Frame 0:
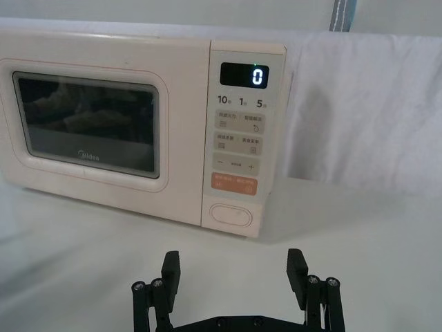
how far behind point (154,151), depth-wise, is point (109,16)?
~0.476 meters.
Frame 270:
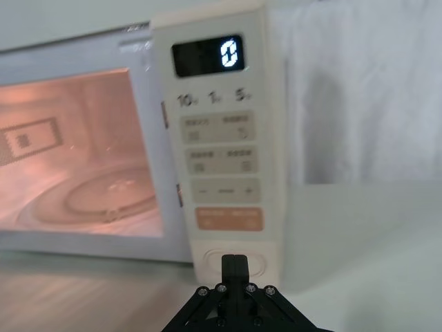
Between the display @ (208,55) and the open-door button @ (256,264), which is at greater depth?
The open-door button.
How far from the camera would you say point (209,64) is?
~0.191 meters.
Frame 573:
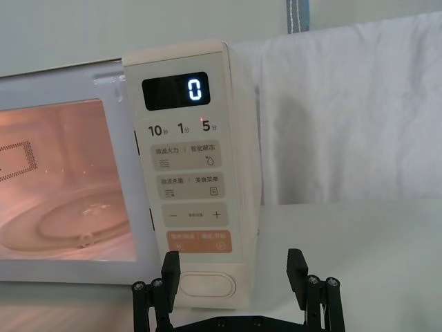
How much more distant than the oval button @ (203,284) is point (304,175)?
~0.309 meters.
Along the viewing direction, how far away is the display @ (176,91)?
~0.207 meters.
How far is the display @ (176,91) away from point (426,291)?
~0.314 meters.
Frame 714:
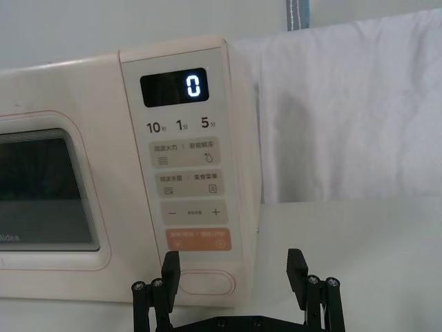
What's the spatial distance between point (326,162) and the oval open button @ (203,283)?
~0.392 meters.
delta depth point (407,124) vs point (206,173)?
~0.282 meters.
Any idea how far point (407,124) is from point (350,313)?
~0.400 meters.
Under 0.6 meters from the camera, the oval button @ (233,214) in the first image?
Yes.
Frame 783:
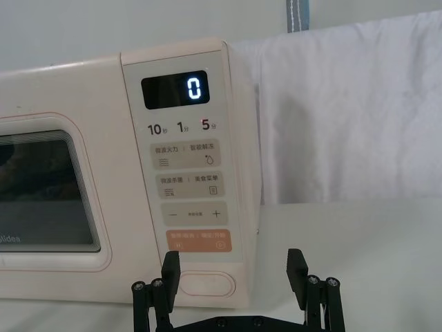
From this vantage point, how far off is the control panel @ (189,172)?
~0.224 meters.
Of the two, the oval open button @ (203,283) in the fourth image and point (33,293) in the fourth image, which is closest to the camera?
The oval open button @ (203,283) in the fourth image.
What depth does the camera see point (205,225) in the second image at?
~0.240 meters.
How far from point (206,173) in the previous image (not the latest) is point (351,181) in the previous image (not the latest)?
~0.430 meters.
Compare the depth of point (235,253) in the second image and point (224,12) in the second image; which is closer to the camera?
Point (224,12) in the second image.
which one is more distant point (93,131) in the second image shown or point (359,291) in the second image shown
Point (93,131) in the second image shown.
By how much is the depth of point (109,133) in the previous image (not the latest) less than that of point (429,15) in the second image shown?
0.200 meters.
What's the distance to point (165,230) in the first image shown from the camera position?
~0.387 meters.
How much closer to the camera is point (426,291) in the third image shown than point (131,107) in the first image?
0.070 meters.
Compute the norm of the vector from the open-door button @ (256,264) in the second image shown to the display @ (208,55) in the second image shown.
~0.178 meters.
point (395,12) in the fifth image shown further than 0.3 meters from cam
Yes.
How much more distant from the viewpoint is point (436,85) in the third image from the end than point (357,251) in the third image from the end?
~0.128 meters.
